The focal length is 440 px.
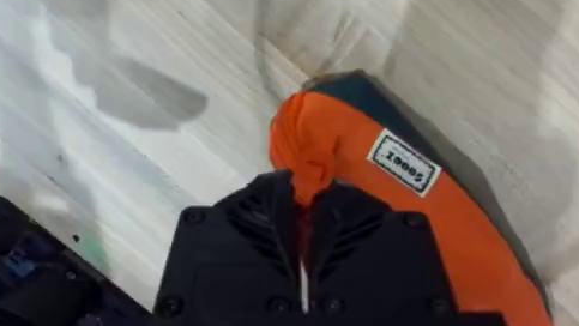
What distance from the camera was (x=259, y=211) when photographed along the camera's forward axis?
0.579 ft

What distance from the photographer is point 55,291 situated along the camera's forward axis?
0.39m

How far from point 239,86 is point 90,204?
186mm

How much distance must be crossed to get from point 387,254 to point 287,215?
4.6 cm

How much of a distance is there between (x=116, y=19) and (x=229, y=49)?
0.08 meters

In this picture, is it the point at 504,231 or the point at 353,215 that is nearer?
the point at 353,215

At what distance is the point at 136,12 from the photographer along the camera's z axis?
0.28 meters

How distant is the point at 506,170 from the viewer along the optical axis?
0.832ft

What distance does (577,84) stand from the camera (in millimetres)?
221

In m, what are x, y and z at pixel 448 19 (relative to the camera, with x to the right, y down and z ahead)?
(0.083, -0.075, 0.226)

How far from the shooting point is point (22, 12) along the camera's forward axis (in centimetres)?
30.6

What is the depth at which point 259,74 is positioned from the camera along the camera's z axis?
273 millimetres

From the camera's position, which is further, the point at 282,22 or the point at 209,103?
the point at 209,103

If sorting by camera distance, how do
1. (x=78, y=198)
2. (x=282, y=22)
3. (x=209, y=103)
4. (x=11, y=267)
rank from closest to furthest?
(x=282, y=22)
(x=209, y=103)
(x=78, y=198)
(x=11, y=267)

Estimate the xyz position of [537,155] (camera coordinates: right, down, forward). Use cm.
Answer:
(14.0, -0.4, 24.4)

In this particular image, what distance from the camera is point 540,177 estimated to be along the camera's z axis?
9.83 inches

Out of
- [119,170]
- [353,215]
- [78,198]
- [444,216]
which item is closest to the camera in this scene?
[353,215]

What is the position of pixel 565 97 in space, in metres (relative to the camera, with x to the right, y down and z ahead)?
(0.145, -0.034, 0.226)

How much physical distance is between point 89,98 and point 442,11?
249 mm

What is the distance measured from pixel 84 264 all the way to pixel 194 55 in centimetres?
24.6

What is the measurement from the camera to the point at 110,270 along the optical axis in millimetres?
411

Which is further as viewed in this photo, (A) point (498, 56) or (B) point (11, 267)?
(B) point (11, 267)

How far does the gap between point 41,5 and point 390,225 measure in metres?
0.28
